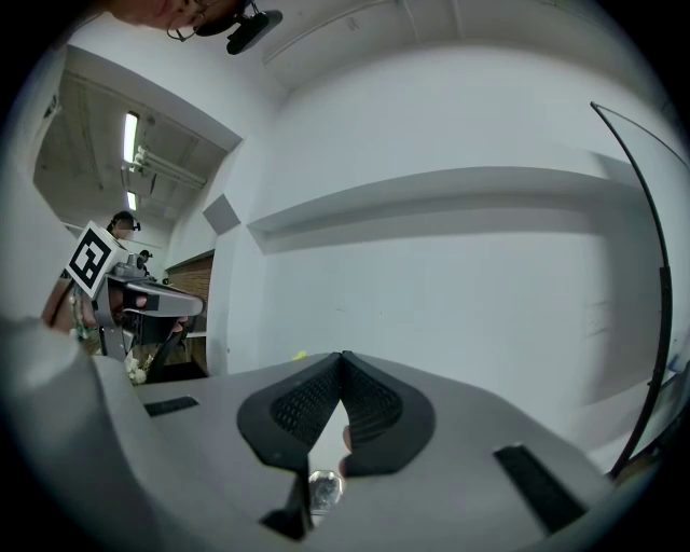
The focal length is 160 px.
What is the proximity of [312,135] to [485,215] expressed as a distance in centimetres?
92.1

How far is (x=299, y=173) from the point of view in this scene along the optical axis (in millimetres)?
702

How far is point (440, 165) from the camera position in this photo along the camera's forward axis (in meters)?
0.403

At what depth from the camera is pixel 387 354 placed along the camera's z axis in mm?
555

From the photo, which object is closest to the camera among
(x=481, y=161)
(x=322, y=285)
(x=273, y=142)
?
(x=481, y=161)

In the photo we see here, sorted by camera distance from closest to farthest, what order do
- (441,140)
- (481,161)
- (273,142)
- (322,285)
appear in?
(481,161), (441,140), (322,285), (273,142)

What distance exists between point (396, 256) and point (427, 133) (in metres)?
0.471

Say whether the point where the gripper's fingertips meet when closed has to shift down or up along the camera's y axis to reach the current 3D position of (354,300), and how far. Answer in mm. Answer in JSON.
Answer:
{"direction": "down", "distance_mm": 54}

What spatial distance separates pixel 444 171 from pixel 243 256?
3.412 feet

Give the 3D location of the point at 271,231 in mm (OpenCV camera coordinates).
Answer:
(-485, -273, 970)

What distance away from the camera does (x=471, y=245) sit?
47.1cm

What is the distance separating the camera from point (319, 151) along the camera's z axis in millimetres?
663

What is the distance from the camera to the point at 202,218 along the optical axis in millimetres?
1647

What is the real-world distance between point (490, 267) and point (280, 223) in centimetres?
98.1

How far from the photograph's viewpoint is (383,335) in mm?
574

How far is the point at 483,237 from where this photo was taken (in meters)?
0.453

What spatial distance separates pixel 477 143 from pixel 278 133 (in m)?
1.279

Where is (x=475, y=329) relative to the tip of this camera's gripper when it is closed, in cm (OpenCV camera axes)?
(42.5, 12.7, 32.4)

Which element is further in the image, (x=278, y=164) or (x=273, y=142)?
(x=273, y=142)

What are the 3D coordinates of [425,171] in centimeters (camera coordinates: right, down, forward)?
(24.1, -31.3, 42.4)

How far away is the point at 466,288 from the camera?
46.5cm

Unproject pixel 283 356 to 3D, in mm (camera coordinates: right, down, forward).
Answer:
(-346, 448, 794)

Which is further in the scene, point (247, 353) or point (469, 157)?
point (247, 353)

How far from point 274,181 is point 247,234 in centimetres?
35.2

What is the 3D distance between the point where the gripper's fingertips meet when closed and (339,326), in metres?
0.584

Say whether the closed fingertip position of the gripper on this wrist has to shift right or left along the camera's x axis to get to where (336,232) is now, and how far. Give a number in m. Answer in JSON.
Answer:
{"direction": "left", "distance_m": 0.039}

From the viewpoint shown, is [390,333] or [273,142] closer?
[390,333]
